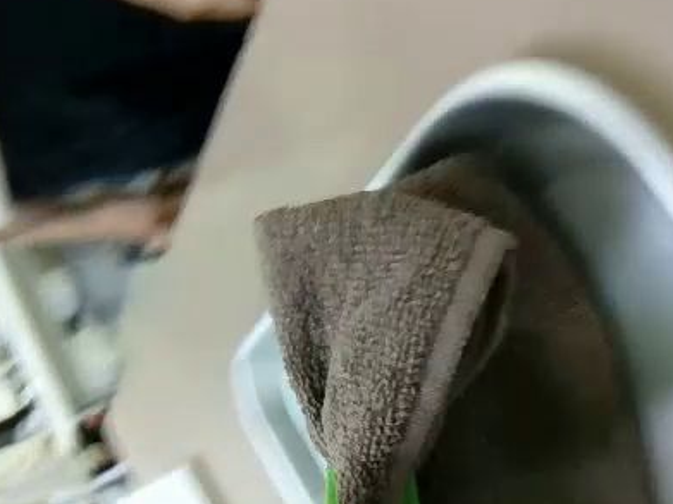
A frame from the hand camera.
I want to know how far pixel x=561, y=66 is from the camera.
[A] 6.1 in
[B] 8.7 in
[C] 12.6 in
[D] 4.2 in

A

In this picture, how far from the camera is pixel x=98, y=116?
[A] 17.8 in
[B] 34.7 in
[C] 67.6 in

A

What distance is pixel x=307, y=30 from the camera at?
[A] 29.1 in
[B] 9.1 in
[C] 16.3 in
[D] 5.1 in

B

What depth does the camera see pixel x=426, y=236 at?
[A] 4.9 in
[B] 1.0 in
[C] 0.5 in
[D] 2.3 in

A

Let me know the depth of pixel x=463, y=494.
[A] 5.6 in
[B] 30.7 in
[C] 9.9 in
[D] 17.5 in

A

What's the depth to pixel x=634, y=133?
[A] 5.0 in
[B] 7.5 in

A

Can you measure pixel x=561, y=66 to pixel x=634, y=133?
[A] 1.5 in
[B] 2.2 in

A

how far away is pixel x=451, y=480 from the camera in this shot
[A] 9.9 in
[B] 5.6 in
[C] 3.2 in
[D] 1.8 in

B

